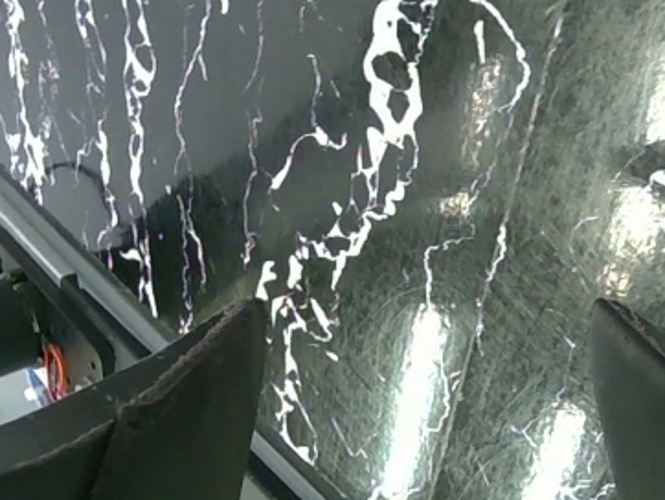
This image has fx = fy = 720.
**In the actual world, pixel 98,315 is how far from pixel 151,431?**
~0.384 meters

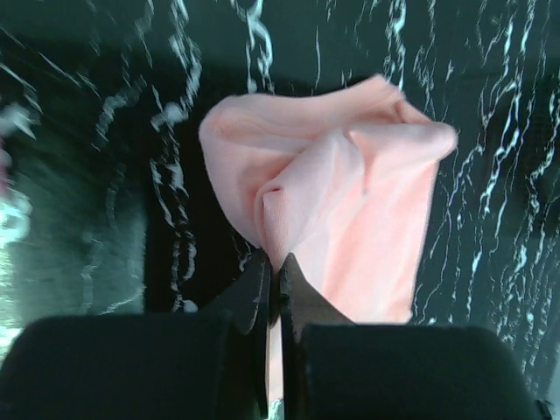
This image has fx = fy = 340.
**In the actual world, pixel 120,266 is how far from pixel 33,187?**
~0.066 meters

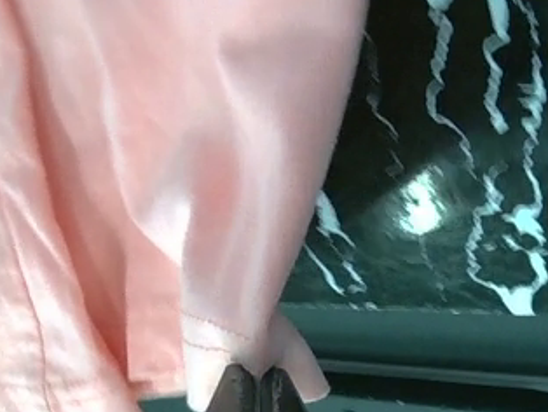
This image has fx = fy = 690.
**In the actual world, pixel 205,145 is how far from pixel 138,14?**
~0.063 meters

